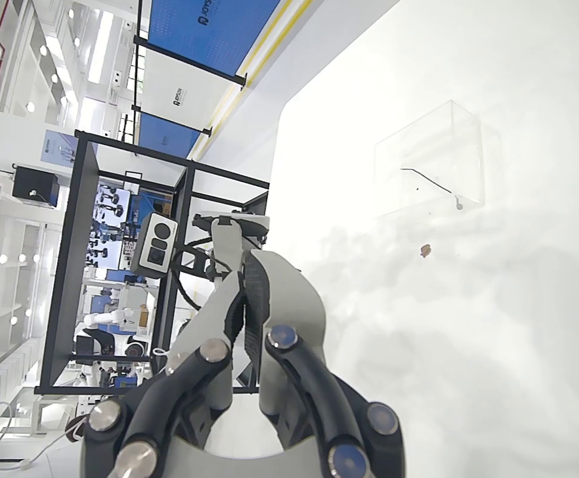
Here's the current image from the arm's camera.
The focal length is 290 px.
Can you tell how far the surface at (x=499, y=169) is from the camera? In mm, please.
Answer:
277 millimeters.
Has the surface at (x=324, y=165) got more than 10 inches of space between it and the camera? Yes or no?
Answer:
Yes.
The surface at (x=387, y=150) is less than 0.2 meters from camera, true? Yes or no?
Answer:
No.
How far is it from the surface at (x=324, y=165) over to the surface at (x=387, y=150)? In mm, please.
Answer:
144 millimeters.
